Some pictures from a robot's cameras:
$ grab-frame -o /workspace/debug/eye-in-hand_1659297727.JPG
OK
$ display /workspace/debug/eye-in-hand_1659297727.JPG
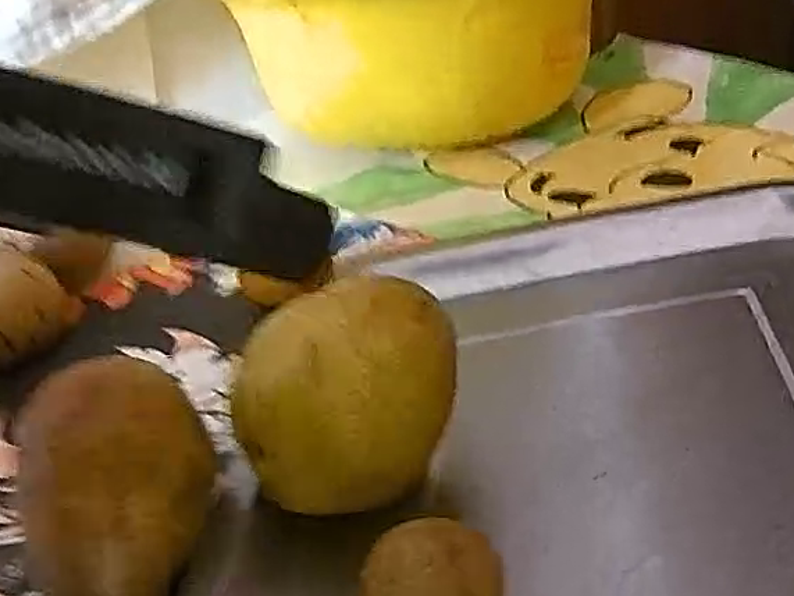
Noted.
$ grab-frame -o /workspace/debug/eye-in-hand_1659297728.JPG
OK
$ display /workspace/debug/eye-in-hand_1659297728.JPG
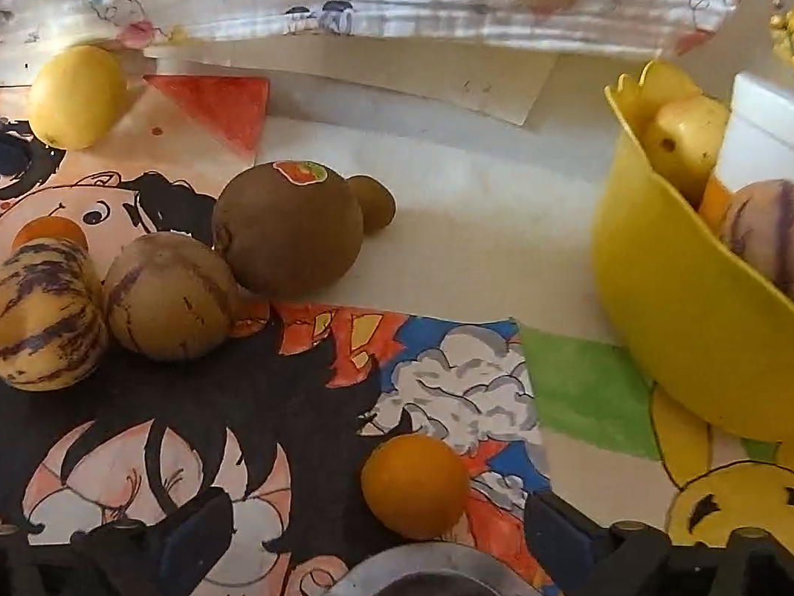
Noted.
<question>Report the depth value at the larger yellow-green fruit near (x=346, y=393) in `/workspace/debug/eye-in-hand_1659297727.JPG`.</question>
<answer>25.2 cm</answer>
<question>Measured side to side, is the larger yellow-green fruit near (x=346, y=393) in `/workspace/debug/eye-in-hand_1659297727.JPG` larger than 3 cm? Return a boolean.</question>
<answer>true</answer>
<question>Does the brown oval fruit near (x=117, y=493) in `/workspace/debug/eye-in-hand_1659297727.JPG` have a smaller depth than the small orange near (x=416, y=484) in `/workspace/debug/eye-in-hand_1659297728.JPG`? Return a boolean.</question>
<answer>false</answer>
